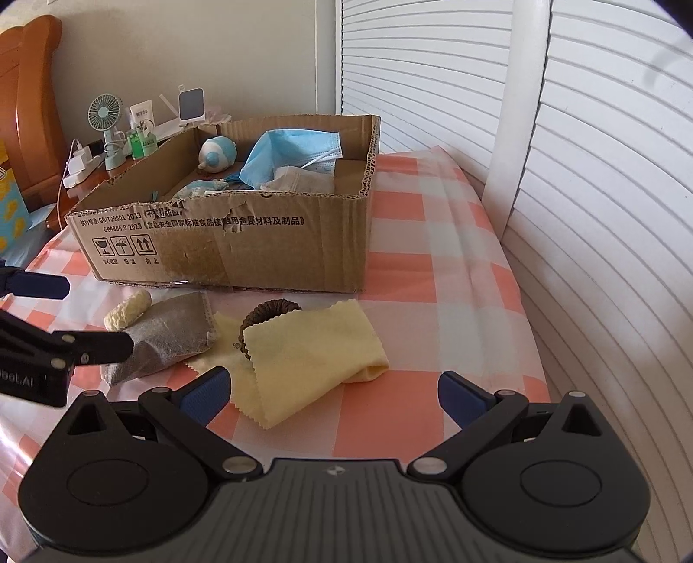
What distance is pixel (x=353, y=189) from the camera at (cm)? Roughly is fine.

31 cm

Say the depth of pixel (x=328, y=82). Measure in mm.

854 mm

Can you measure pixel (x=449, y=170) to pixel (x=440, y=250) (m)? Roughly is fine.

0.20 m

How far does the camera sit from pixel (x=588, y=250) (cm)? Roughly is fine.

22 cm

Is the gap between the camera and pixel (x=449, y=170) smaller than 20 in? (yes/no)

Yes

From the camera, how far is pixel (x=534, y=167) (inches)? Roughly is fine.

10 in

